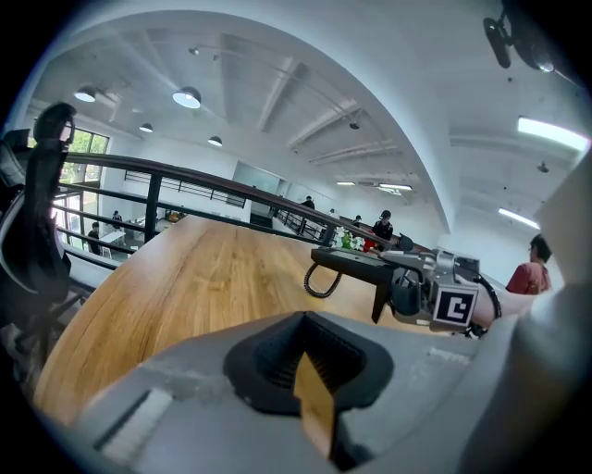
Q: What's the distance from my viewpoint to pixel 273,155?
A. 6 ft
B. 9 ft
C. 15 ft
A: C
Q: What's the distance from my viewpoint to pixel 225,142?
A. 22 ft
B. 12 ft
A: B
Q: What's the distance from my viewpoint to pixel 246,155?
A. 7 ft
B. 14 ft
C. 2 ft
D. 4 ft
A: B
